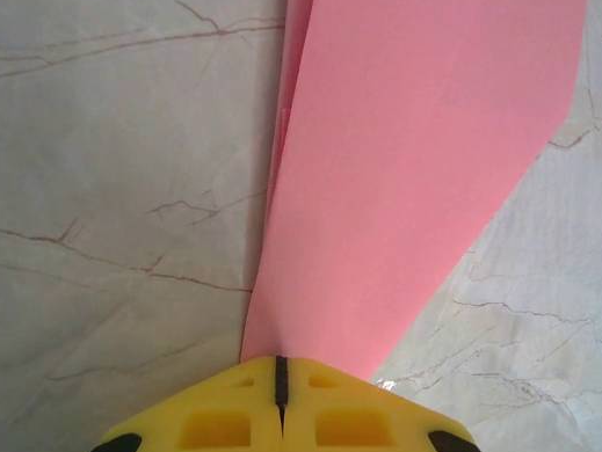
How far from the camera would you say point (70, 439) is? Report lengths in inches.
about 2.9 in
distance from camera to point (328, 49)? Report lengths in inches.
about 3.2 in
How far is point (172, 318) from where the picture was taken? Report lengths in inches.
about 3.1 in
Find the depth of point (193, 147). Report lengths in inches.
about 2.8 in
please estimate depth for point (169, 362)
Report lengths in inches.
about 3.2 in
